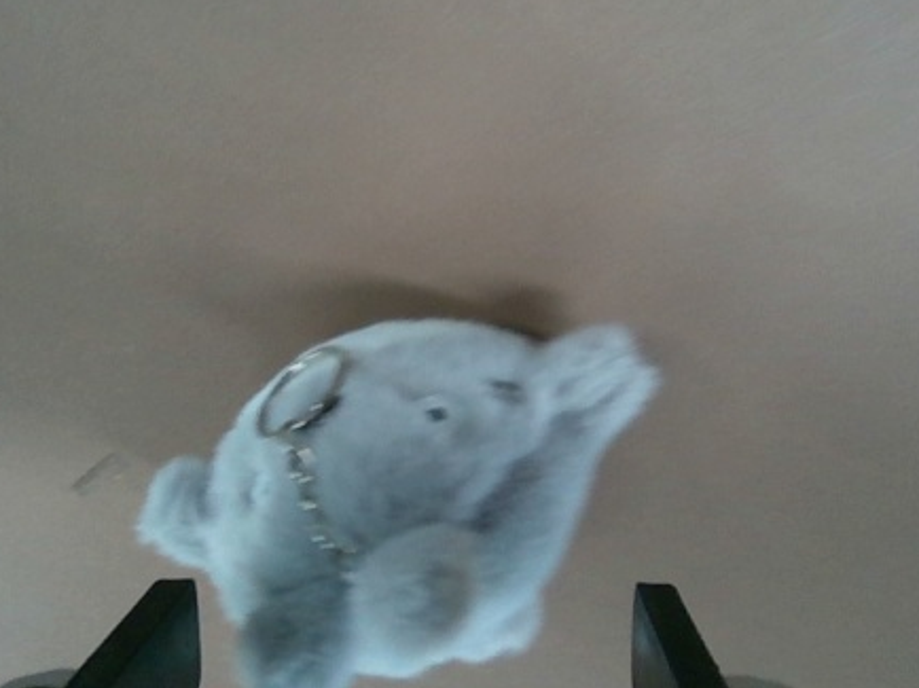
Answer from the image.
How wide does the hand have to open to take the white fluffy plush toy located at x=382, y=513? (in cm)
Best guess: 11.3 cm.
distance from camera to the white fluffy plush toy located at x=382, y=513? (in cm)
About 16.8 cm.
